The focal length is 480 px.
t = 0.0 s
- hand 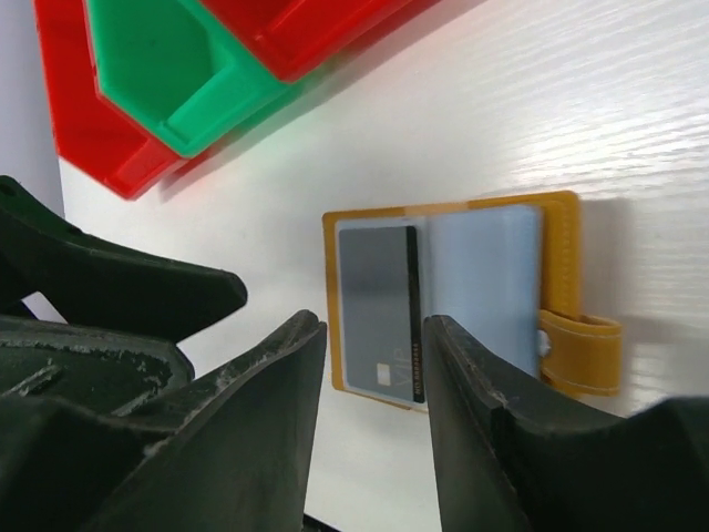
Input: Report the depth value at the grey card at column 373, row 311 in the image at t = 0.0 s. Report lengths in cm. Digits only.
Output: 24.8
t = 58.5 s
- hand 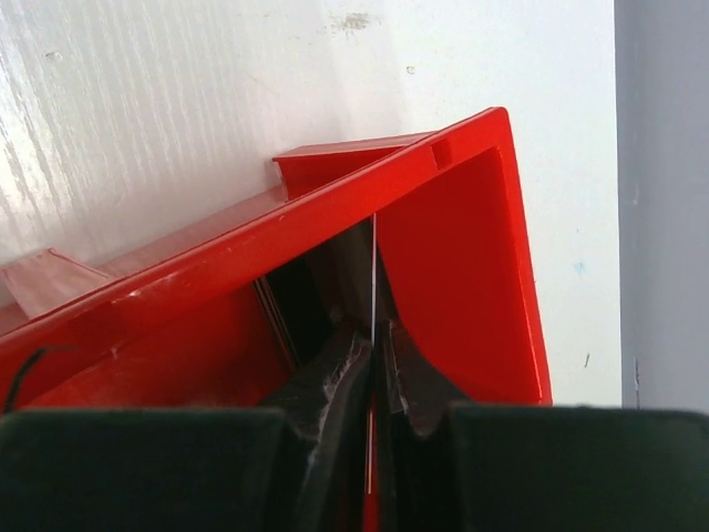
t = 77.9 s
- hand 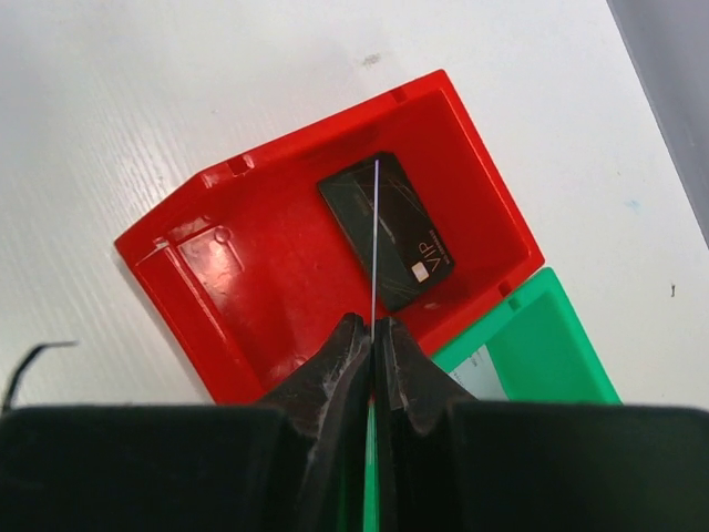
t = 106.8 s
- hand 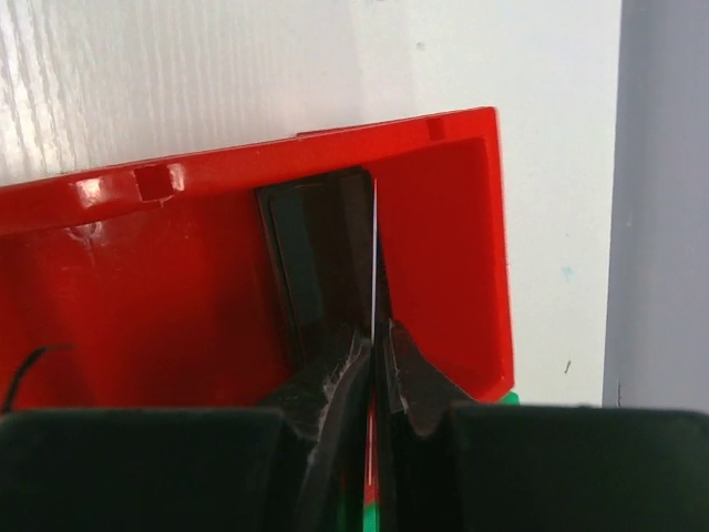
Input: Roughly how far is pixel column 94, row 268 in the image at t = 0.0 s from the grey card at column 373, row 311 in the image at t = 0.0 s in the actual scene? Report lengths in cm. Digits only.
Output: 12.9
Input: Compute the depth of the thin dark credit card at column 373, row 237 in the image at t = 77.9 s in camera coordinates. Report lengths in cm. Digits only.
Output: 28.9
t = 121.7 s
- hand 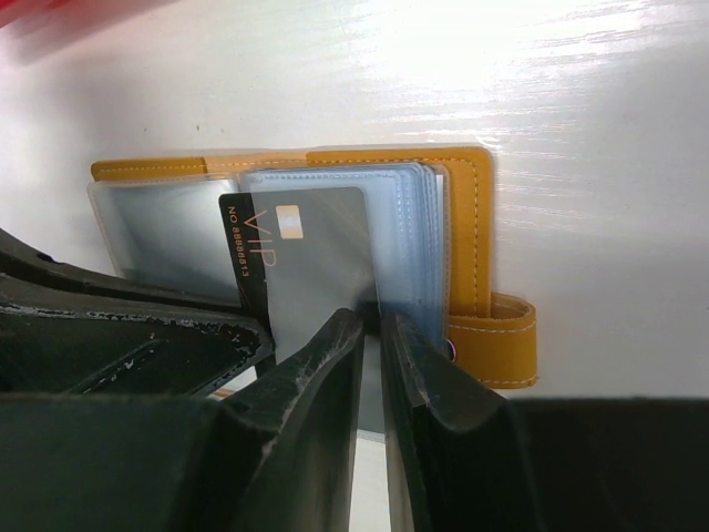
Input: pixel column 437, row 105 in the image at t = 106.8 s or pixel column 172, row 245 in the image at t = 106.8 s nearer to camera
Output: pixel column 172, row 245 in the image at t = 106.8 s
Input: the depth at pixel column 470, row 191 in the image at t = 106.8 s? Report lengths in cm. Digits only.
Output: 18.0
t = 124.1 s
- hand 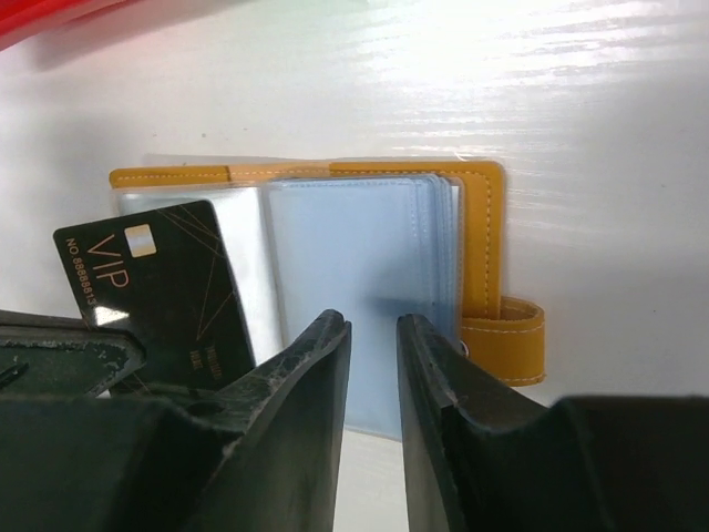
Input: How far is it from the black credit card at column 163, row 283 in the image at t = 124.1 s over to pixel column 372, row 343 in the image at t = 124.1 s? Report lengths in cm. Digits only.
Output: 8.1
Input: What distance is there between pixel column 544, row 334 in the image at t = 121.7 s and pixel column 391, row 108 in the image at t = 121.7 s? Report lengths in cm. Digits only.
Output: 8.0
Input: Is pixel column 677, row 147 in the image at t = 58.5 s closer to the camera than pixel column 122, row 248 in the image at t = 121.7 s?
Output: No.
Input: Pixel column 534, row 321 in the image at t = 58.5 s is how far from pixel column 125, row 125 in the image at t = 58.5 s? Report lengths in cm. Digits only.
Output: 14.8
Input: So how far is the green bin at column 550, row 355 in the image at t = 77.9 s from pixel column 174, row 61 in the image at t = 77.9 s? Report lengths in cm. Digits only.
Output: 27.4
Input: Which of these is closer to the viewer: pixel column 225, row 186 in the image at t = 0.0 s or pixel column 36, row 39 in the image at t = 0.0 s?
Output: pixel column 225, row 186 in the image at t = 0.0 s
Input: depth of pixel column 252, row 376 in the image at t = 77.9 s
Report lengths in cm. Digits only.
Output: 22.5
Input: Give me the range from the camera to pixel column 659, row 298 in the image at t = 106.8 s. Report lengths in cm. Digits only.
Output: 43.1
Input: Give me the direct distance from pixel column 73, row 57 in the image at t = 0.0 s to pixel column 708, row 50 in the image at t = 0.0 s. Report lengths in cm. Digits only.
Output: 43.3
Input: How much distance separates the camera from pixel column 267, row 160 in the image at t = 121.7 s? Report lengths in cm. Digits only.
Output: 16.6
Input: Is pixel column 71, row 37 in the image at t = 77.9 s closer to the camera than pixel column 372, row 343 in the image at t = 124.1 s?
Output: No.
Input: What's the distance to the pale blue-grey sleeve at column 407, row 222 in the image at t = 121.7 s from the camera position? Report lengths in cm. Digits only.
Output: 13.8
